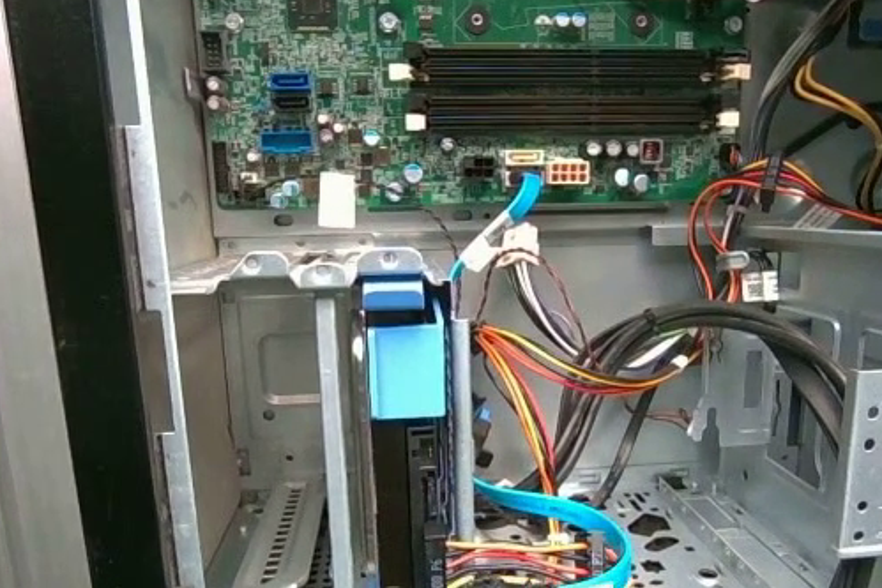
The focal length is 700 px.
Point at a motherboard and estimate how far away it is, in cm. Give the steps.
Location: (432, 64)
Opposite edges: (200, 73), (743, 73)
Apparent size = 743 - 200 = 543 px
True size ~ 23.9 cm
Depth = focal length * true size / apparent size = 700 * 23.9 / 543 = 30.8 cm
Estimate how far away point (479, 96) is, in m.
0.311
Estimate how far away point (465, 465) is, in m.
0.212
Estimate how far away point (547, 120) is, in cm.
31.6
